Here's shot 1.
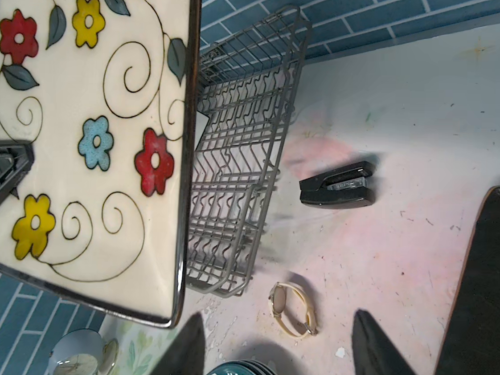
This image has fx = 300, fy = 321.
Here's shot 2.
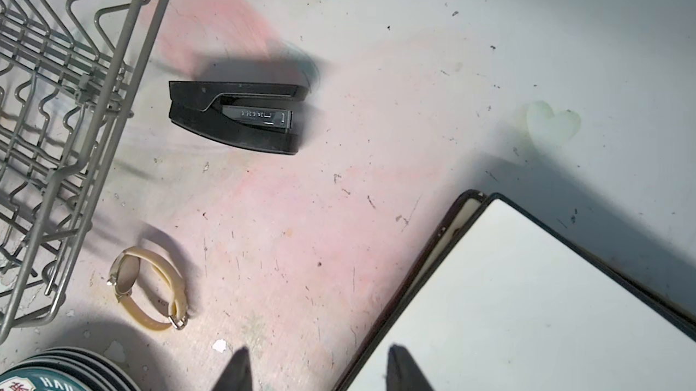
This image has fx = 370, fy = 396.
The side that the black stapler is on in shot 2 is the left.
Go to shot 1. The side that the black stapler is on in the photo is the right.
